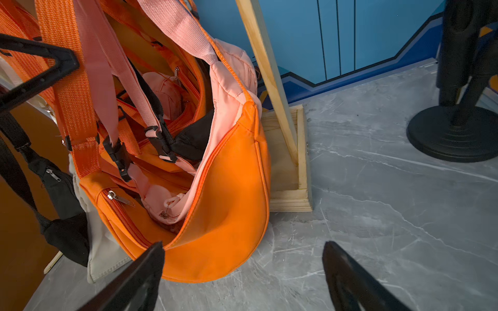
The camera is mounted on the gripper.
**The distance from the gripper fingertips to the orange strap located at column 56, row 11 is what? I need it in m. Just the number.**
0.237

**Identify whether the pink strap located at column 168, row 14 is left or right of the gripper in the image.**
left

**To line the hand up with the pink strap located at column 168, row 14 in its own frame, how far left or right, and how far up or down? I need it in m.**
left: 0.091 / up: 0.132

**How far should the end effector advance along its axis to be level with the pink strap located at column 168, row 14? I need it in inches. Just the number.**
7.4

